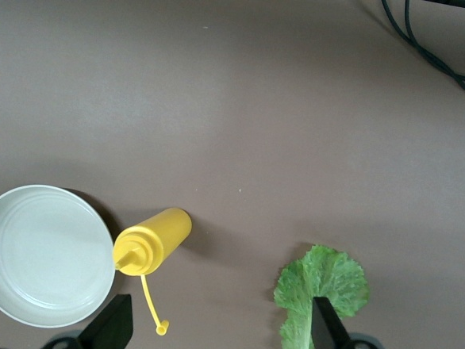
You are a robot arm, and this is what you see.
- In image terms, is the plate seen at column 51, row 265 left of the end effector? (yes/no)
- Yes.
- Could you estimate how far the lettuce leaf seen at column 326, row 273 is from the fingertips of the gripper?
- 27.2 centimetres.
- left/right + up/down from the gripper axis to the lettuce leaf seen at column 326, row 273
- Right 12.1 centimetres; down 7.5 centimetres.
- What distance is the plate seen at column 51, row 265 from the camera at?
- 43.1 centimetres.
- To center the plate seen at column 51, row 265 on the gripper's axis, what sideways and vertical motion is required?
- Left 26.1 centimetres; down 7.5 centimetres.
